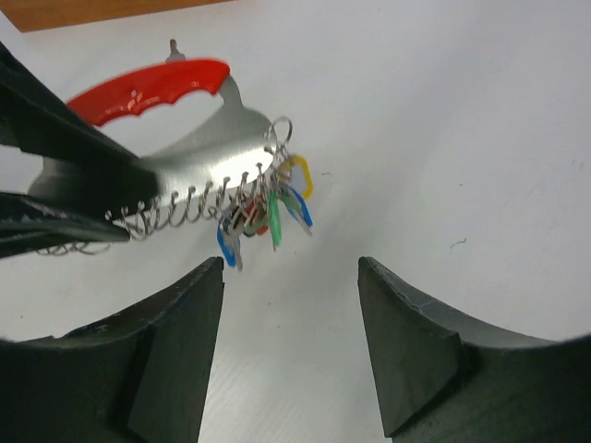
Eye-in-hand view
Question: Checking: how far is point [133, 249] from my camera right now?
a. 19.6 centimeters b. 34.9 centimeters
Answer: b.

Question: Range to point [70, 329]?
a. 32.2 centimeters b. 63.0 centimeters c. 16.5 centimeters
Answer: a.

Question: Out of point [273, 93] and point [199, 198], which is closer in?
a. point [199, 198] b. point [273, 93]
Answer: a.

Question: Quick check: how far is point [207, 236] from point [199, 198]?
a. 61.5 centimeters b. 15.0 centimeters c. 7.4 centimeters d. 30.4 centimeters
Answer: b.

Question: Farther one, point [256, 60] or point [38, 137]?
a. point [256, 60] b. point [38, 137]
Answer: a.

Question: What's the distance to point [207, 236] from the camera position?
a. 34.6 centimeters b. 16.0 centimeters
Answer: a.

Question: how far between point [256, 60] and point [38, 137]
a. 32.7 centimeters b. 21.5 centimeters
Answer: a.

